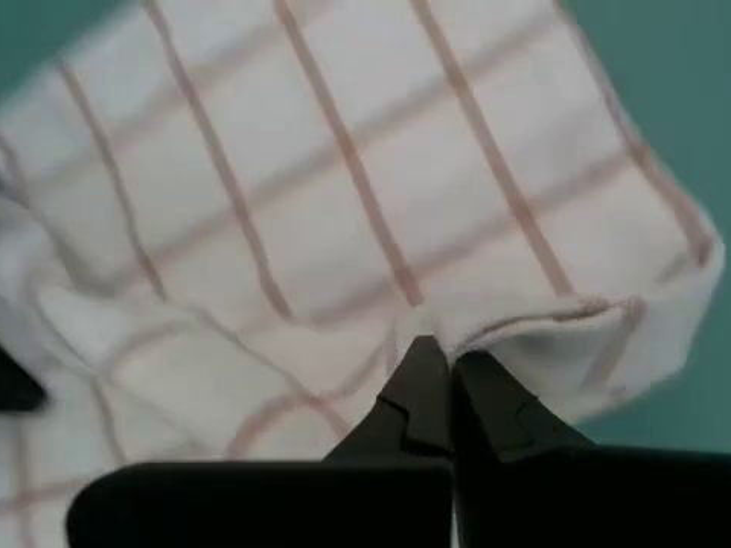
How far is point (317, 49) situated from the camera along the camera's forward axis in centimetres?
23.0

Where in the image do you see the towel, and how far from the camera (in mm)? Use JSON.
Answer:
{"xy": [351, 198], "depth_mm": 223}

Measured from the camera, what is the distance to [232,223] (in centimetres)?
24.0

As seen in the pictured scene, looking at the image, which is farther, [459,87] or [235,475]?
[459,87]

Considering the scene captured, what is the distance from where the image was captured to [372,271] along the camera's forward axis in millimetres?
218

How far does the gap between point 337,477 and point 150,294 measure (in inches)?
9.38

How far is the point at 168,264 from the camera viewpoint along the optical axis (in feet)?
0.818

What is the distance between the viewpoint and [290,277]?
9.04 inches

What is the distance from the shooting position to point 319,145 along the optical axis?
0.228 meters

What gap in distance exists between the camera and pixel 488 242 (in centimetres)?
20.4

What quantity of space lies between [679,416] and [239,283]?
0.196 meters

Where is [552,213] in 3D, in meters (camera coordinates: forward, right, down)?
(0.198, 0.075, -0.024)

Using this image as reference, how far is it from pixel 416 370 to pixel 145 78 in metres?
0.238

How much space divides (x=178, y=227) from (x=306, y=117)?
0.083 m

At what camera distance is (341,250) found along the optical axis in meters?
0.223

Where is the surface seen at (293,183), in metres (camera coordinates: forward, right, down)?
(0.231, -0.033, -0.042)

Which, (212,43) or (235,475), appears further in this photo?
(212,43)

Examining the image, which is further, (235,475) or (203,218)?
(203,218)
